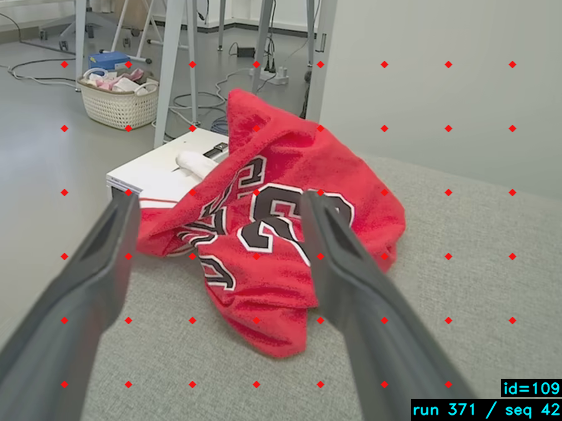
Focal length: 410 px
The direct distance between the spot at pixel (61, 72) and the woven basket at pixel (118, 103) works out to 99.8 centimetres.
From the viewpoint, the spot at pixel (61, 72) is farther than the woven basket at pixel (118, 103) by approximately 67.6 centimetres.
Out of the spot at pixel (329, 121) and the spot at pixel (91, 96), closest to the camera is the spot at pixel (329, 121).
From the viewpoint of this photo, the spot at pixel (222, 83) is 196.5 centimetres away.
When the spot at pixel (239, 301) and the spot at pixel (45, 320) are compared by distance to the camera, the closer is the spot at pixel (45, 320).
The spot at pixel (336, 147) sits 33.3 centimetres from the camera.
